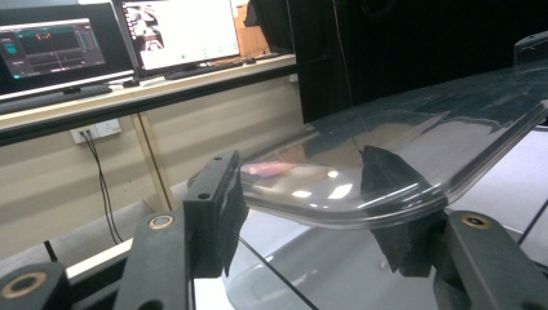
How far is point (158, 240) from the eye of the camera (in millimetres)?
64

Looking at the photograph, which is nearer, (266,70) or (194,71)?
(266,70)

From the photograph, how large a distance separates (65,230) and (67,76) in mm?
715

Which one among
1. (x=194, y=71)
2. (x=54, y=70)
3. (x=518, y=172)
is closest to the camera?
(x=518, y=172)

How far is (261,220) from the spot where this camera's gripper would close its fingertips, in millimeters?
210

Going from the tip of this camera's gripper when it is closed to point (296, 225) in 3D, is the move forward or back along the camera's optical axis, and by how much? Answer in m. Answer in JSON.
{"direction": "forward", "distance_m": 0.182}

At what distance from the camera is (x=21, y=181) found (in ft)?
3.377

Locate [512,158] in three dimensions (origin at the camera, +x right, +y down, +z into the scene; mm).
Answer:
(305, 4, 356)

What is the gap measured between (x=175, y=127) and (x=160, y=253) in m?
1.380

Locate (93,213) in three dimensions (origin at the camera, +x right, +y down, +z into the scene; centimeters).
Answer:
(-77.6, 25.2, 119.6)

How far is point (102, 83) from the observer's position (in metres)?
1.403

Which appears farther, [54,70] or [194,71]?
[194,71]

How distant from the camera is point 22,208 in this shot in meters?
1.050

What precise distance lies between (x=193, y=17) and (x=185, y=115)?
0.598 meters

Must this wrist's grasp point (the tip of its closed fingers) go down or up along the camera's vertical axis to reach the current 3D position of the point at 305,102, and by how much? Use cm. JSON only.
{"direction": "up", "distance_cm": 26.4}

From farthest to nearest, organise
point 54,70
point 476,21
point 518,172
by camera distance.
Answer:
point 54,70 > point 476,21 > point 518,172

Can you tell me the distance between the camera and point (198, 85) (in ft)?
3.308

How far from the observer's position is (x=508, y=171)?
33.1cm

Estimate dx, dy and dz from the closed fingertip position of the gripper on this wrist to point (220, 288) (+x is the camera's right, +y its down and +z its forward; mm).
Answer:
(-55, 104, 119)

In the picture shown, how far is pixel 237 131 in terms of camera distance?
5.146ft

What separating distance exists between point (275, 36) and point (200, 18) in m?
0.585

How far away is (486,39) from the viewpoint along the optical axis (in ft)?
3.354

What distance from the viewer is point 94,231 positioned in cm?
155.0

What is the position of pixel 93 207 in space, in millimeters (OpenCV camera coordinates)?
(-771, 222, 1189)

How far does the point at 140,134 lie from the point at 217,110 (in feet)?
1.309

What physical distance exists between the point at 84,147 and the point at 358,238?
3.943 feet

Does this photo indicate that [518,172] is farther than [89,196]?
No
